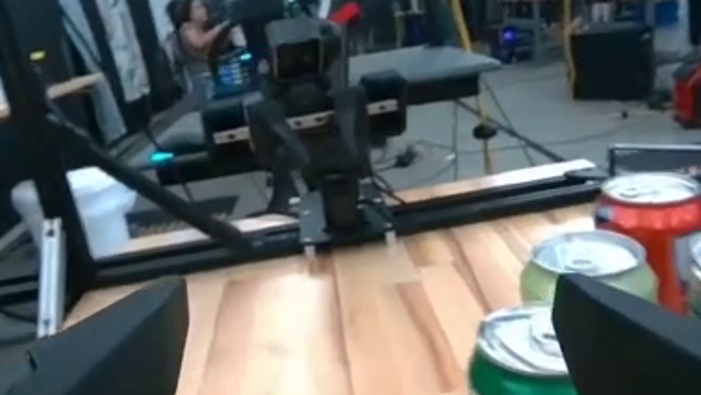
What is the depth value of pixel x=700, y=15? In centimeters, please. 466.5 centimeters
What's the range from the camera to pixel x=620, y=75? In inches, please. 185.3 inches
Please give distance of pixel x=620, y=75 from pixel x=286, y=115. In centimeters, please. 475.5 centimeters
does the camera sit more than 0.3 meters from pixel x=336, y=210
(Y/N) Y
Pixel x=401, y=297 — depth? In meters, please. 0.652 meters
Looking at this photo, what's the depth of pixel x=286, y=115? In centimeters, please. 54.4 centimeters
